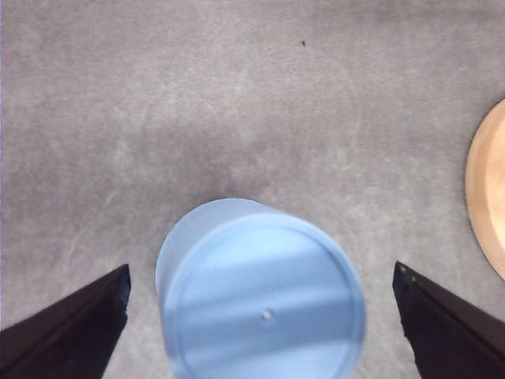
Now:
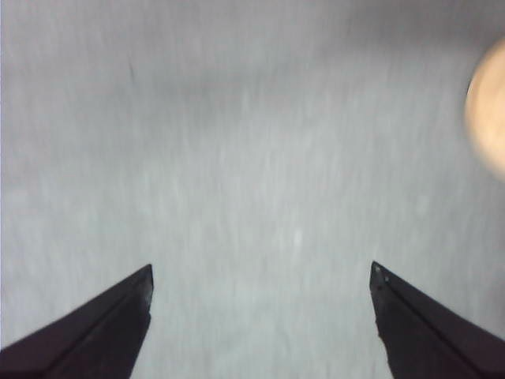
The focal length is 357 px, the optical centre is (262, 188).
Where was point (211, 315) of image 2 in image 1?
out of view
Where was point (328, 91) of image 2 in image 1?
[270, 162]
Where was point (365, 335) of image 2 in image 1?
out of view
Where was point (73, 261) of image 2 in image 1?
out of view
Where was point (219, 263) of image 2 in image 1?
out of view
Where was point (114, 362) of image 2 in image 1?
on the gripper
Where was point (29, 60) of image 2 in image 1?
out of view
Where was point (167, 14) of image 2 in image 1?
out of view
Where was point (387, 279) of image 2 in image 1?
on the gripper
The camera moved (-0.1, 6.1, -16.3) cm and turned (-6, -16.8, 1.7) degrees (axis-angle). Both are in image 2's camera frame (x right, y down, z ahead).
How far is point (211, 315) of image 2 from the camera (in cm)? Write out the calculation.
Match in image 1: out of view, so can't triangulate
Depth by eye ~ 37.9 cm
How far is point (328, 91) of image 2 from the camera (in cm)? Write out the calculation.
Match in image 1: (270, 162)
Lens distortion: small
Without the rotation = (270, 162) rotated by (6, 16.8, -1.7) degrees = (378, 119)
Parallax in x = 378 - 328 = 50 px
Pixels from centre = 378 - 262 = 116 px
Depth = (focal length * move right - pixels from centre * move ahead) / parallax = (357 * (-0.1) - 116 * (-16.3)) / 50 = (-35.7 - (-1890.8)) / 50 = 1855.1 / 50 = 37.1 cm
